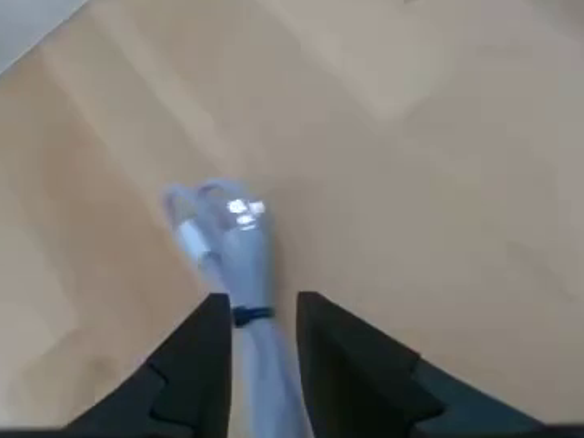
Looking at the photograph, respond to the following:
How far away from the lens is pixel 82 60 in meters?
0.234

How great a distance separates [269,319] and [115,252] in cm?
7.4

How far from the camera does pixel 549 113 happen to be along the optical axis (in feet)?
0.594

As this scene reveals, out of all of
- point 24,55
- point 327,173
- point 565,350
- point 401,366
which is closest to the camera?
point 401,366

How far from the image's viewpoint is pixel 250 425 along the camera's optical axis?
175 millimetres

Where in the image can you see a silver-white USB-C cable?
(248, 290)

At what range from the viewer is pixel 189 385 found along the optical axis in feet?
0.212

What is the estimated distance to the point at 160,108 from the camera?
0.217 m

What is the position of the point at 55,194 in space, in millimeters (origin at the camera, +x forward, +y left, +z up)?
(219, 104, 11)

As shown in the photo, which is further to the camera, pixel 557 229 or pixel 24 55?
pixel 24 55

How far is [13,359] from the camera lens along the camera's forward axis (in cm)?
20.2

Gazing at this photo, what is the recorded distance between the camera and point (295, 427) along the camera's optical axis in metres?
0.162

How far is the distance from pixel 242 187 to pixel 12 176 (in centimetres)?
11.4

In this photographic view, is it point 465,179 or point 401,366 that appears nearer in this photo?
point 401,366

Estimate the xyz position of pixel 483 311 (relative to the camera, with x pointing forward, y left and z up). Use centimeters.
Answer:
(17.0, -5.8, -2.9)

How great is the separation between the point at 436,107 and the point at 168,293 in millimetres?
118

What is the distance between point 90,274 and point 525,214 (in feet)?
0.523

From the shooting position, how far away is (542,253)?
0.171 metres
